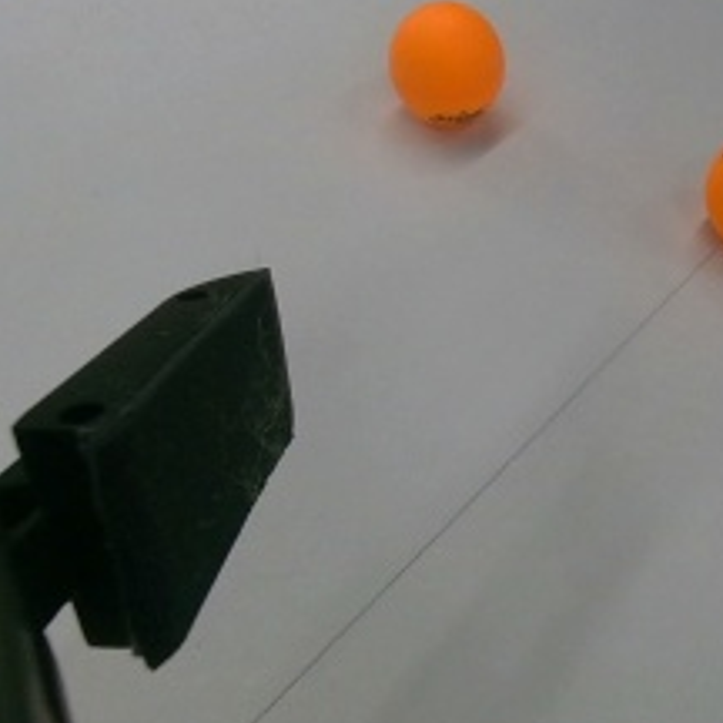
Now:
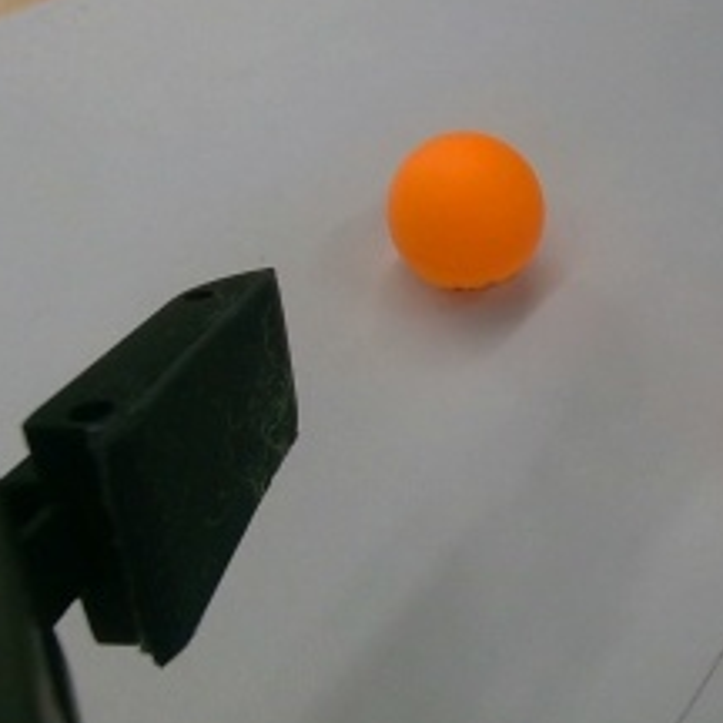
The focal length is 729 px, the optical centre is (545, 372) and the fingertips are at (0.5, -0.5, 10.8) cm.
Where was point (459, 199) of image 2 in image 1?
[441, 45]
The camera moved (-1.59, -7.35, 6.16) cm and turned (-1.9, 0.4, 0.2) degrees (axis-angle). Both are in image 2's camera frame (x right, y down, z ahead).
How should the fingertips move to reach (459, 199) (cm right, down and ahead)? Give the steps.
Same point in image 1: (441, 45)
Lens distortion: small
Without the rotation = (441, 45) rotated by (1.9, -0.4, -0.2) degrees = (433, 16)
Shift in y = 16 - 199 = -183 px
Pixels from centre = 16 - 372 = -356 px
Depth = (focal length * move down - pixels from centre * move ahead) / shift = (729 * (-7.35) - (-356) * 6.16) / (-183) = (-5358.15 - (-2192.96)) / (-183) = -3165.19 / (-183) = 17.3 cm
Right of the camera = (x - centre x) * depth / focal length = (459 - 545) * 17.3 / 729 = -2.0 cm
Down from the camera = (y - centre y) * depth / focal length = (199 - 372) * 17.3 / 729 = -4.1 cm
From the fingertips = (right, down, depth) - fingertips = (-2.0, -4.1, 17.3) - (0.5, -0.5, 10.8) = (-2.5, -3.6, 6.5) cm
Between the fingers? no
